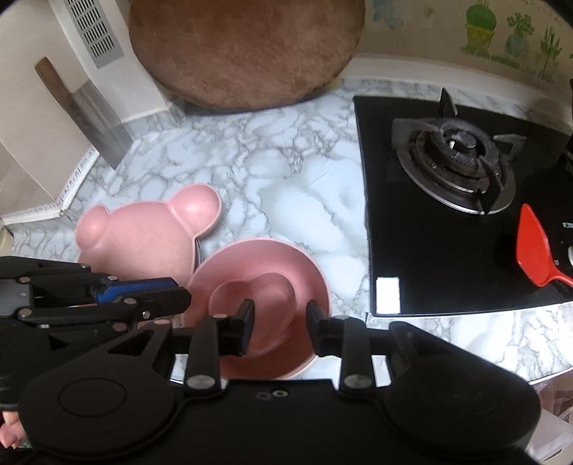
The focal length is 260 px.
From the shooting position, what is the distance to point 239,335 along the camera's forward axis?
0.331 feet

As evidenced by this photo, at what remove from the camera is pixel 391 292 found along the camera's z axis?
258 mm

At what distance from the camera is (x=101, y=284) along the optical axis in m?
0.14

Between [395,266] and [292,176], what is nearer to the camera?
[395,266]

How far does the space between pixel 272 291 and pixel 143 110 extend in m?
0.49

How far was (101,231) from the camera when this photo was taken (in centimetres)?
32.7

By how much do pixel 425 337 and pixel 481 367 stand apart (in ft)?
0.08

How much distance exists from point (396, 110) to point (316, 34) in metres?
0.20

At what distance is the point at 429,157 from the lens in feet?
1.08

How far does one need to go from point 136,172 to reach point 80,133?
0.529 ft

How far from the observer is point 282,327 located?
0.663ft

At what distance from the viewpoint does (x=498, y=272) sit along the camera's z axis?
0.782 ft

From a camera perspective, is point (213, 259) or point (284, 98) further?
point (284, 98)

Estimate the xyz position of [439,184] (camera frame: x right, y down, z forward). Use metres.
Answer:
(0.213, -0.078, 0.307)

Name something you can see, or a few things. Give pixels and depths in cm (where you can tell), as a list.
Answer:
- round pink bowl (294,268): 21.7 cm
- cleaver (93,118): 39.8 cm
- pink bear-shaped plate (143,236): 32.1 cm
- red spatula (534,247)
- big round wooden board (247,50): 35.4 cm
- black gas hob (455,157): 28.4 cm

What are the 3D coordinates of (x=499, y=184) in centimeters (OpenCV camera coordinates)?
(25.1, -6.8, 22.4)

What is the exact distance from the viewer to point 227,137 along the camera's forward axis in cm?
44.7

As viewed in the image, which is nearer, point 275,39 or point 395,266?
point 395,266
